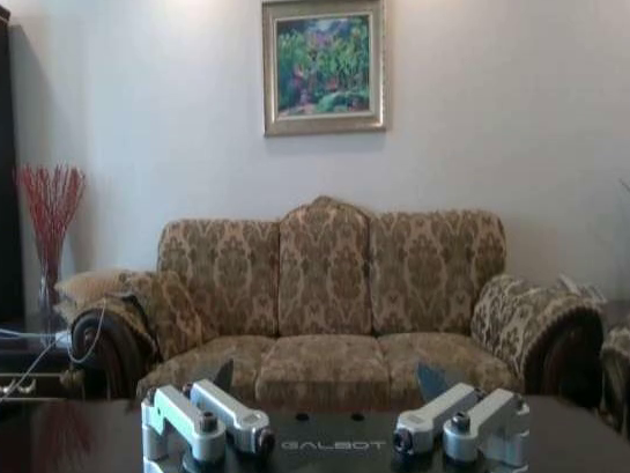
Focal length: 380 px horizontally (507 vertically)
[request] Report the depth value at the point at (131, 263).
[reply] About 2571 millimetres
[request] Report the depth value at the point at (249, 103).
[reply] About 2512 millimetres
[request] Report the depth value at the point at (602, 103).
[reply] About 2405 millimetres
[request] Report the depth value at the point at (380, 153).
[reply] About 2483 millimetres
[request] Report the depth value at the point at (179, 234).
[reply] About 2248 millimetres
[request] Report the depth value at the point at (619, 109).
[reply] About 2402 millimetres
